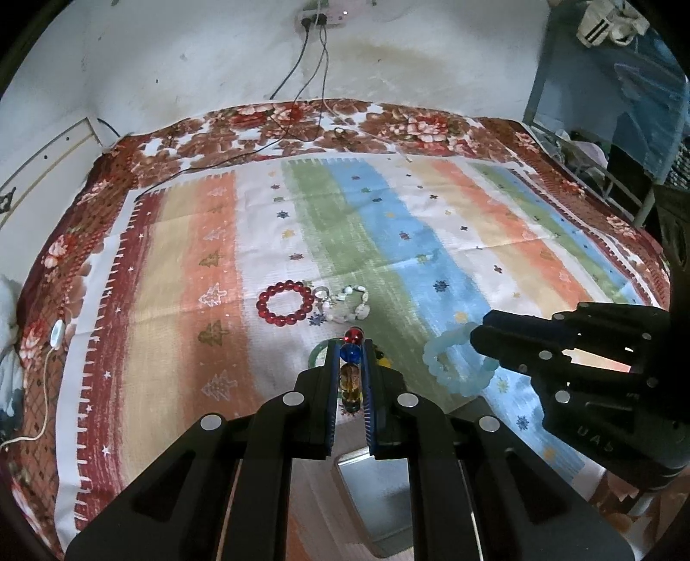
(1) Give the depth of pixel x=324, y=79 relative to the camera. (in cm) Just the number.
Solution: 80.6
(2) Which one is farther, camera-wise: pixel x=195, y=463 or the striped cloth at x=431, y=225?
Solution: striped cloth at x=431, y=225
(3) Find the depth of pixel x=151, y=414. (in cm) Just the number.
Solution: 20.8
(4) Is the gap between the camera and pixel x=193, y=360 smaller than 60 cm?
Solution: yes
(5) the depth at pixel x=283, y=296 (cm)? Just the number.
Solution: 34.6
